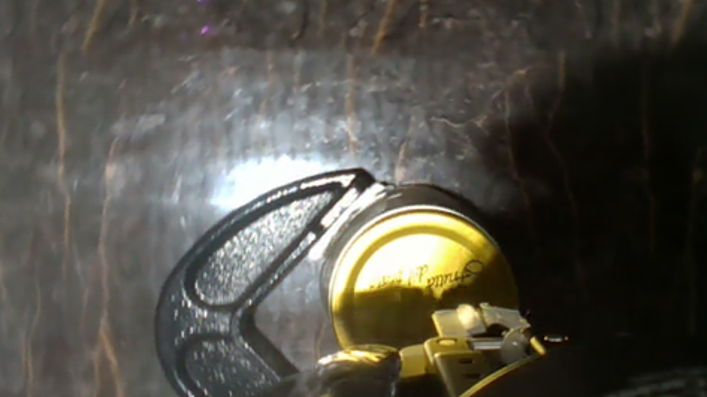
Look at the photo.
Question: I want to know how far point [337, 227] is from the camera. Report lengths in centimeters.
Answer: ~31.6 cm

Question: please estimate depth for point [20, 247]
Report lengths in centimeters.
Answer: ~34.9 cm

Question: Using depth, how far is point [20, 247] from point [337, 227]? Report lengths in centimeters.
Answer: ~16.5 cm

